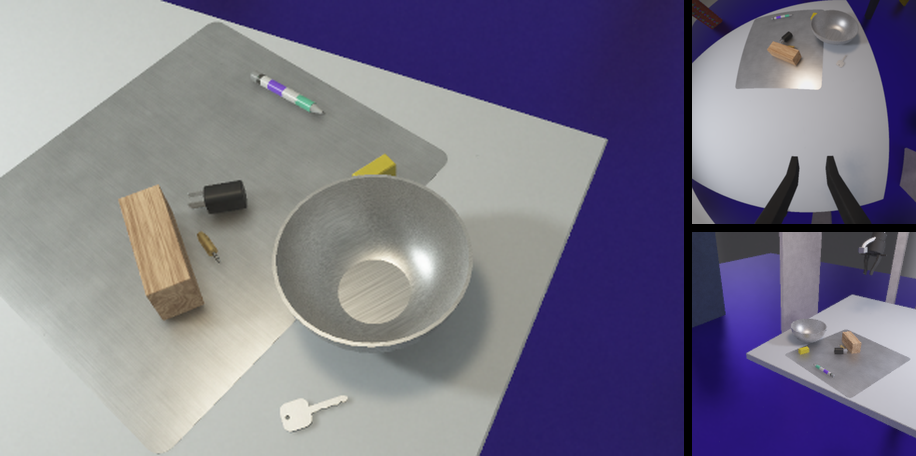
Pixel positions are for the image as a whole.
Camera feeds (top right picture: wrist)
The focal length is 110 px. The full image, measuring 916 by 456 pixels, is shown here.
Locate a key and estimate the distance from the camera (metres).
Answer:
(841, 62), 0.338 metres

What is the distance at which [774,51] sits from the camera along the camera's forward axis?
0.331m

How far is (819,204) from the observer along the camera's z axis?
34.9 cm

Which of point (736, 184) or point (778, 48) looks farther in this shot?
point (736, 184)

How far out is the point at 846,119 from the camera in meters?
0.339

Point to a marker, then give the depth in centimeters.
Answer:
(781,16), 37.3 centimeters

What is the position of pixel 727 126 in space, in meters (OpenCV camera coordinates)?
(-0.347, 0.061, 0.421)

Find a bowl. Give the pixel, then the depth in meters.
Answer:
(834, 27), 0.338 meters

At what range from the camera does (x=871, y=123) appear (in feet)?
1.062

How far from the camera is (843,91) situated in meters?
0.341

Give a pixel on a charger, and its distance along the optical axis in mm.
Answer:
[786, 37], 351 mm

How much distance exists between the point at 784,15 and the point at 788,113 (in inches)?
17.31

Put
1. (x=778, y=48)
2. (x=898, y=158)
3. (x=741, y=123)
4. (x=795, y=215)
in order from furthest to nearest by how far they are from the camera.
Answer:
(x=795, y=215) → (x=898, y=158) → (x=741, y=123) → (x=778, y=48)

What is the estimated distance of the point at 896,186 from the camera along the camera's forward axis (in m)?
0.928

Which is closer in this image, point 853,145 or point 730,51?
point 853,145

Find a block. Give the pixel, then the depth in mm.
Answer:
[785,52], 324 mm

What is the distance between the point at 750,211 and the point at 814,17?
2.603 meters

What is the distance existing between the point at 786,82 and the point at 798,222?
2023 mm

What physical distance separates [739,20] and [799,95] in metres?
2.288

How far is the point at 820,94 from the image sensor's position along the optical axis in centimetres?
35.3

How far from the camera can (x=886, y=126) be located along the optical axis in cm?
31.3

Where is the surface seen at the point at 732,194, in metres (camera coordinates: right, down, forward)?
(-0.423, 0.469, 0.431)
